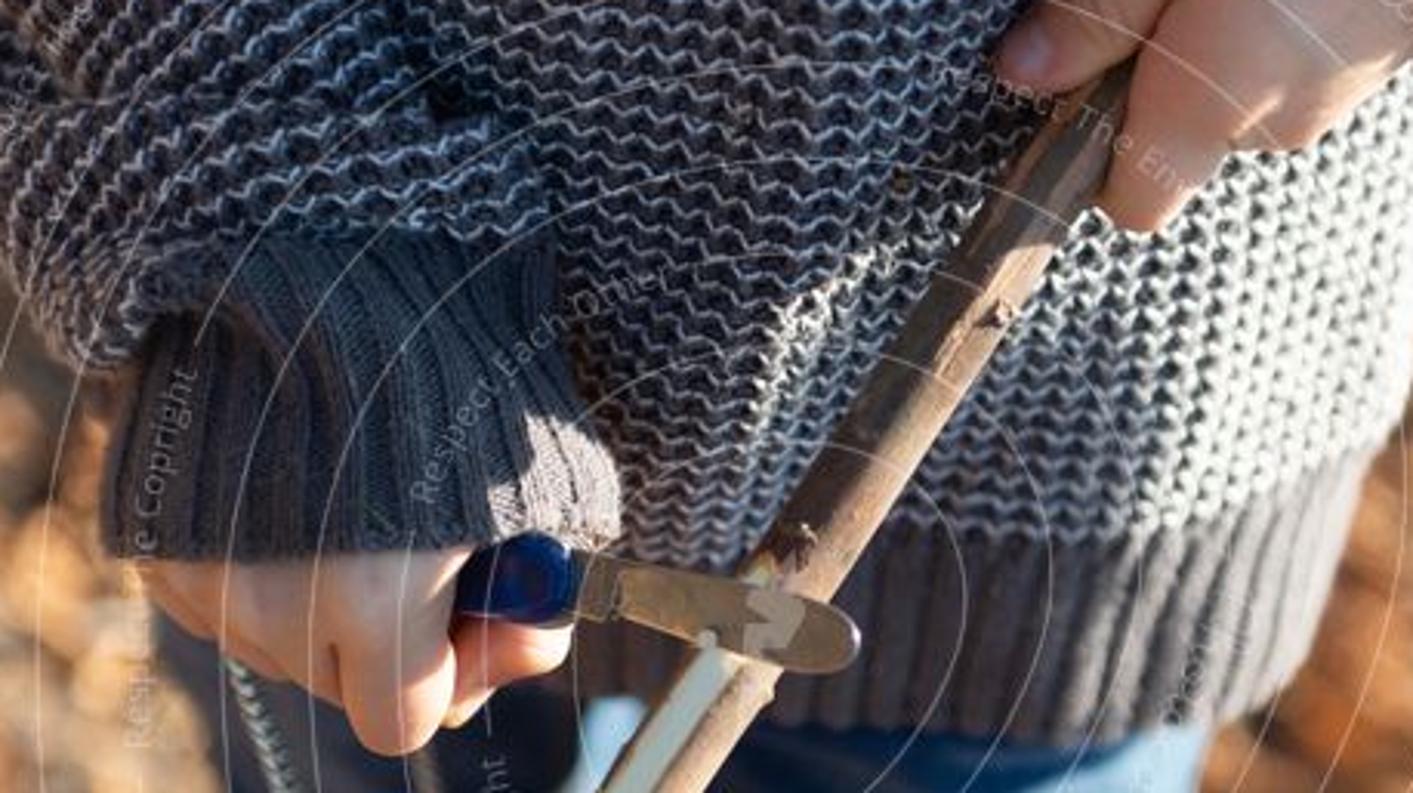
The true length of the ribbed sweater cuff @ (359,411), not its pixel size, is 0.082 m.
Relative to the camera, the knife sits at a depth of 0.701 m.
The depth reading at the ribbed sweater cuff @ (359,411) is 0.663 m.
